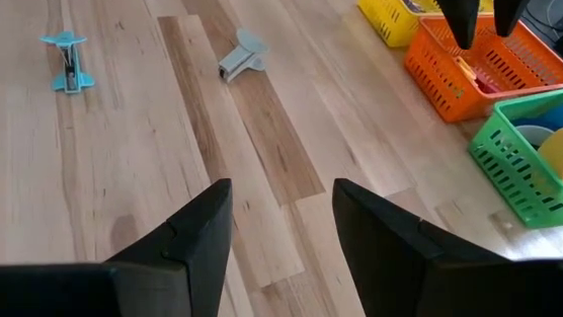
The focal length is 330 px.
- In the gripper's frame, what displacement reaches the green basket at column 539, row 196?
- Right: 22.1 centimeters, down: 8.7 centimeters, forward: 13.7 centimeters.
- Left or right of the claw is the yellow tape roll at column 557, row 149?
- Right.
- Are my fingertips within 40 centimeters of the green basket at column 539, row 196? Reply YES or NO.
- YES.
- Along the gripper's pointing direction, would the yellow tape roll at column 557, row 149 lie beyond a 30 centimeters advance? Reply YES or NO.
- NO.
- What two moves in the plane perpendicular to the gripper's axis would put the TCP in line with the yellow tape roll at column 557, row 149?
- Right: 22.5 centimeters, down: 4.5 centimeters.
